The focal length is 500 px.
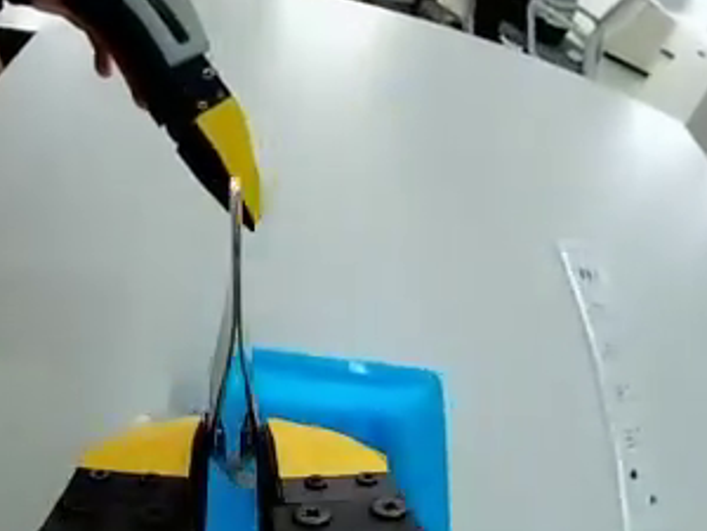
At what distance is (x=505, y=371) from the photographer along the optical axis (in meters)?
0.360

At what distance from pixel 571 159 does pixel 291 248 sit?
1.383 ft

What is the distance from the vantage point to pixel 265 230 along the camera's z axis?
365 mm

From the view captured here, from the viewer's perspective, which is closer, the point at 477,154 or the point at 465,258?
the point at 465,258

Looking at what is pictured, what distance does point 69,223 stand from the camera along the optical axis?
30.8cm

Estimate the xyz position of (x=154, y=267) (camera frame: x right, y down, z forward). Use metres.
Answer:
(-0.131, 0.003, 0.313)

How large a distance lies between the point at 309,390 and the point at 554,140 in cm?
50.1

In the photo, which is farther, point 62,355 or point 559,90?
point 559,90

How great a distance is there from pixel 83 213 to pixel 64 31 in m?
0.285

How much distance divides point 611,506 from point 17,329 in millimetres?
434

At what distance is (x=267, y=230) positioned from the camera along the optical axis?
1.199 ft

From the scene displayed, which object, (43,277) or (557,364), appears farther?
(557,364)

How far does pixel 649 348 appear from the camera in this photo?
43.0 cm

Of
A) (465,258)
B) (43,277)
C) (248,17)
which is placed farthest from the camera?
(248,17)

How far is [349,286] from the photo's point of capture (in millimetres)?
359

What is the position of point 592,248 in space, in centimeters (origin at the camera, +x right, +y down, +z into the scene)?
(25.8, -0.9, 49.1)

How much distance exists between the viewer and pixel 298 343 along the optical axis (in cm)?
31.8

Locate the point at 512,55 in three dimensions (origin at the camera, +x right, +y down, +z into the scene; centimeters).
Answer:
(28.3, -33.6, 76.1)

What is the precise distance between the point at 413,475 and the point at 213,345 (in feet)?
0.468

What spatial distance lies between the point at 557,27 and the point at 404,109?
1.692 meters

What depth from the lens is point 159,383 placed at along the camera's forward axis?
0.269 meters

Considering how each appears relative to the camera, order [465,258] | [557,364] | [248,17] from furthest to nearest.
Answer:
[248,17]
[465,258]
[557,364]

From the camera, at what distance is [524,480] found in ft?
1.015
